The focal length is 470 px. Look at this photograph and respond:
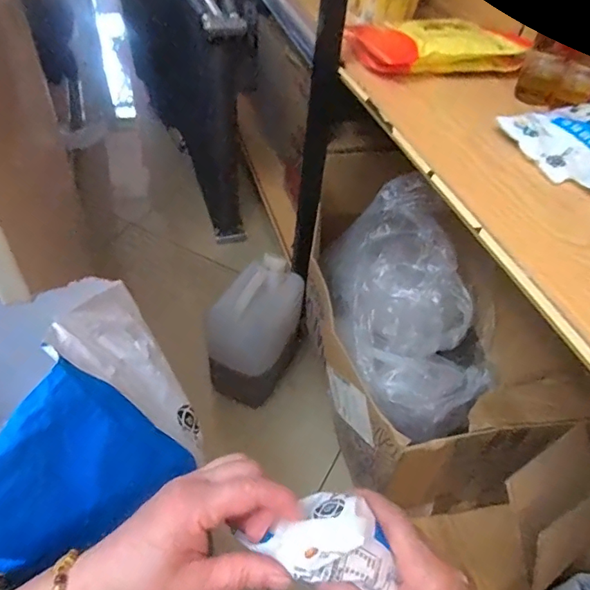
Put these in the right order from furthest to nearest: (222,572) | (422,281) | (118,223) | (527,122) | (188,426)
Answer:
1. (118,223)
2. (422,281)
3. (527,122)
4. (188,426)
5. (222,572)

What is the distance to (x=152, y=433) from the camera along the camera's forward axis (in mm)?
391

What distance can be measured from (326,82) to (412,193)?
0.691 feet

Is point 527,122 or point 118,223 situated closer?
point 527,122

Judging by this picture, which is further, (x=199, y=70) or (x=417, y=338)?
(x=199, y=70)

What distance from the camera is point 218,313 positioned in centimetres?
86.9

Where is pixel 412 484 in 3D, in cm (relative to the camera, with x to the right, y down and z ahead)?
(15.4, 24.9, 61.9)

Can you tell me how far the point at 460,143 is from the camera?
0.54 meters

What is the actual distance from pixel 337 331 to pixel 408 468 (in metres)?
0.20

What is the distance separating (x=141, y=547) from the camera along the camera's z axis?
0.25 meters

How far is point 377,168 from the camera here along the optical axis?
0.91 m

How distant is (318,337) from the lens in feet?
2.48

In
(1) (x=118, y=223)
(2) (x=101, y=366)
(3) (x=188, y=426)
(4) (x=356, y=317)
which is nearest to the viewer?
(2) (x=101, y=366)

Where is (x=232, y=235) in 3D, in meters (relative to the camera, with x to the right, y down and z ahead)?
(-0.174, -0.166, 1.316)

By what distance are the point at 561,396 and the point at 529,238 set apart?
267mm

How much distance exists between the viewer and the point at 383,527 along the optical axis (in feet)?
0.97

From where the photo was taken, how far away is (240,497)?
0.27 metres

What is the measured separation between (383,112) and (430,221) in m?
0.17

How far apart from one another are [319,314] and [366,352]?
0.13 m

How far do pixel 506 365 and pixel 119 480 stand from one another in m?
0.61

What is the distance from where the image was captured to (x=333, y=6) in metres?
0.64

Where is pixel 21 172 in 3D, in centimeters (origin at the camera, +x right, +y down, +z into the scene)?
(-46.2, -20.6, 80.1)

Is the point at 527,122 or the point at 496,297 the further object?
the point at 496,297
